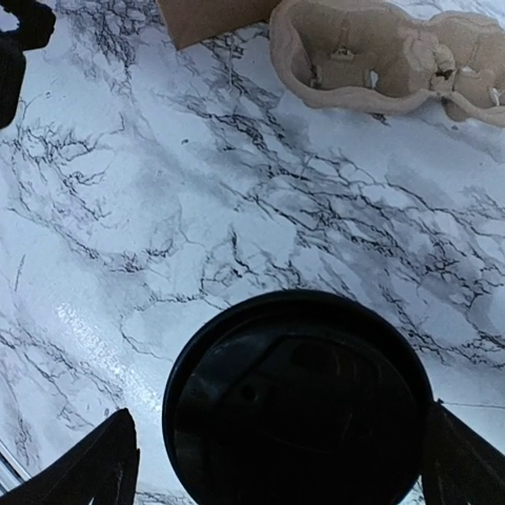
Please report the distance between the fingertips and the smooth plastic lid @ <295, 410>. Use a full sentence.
The smooth plastic lid @ <295, 410> is located 0.3in from the end effector's fingertips.
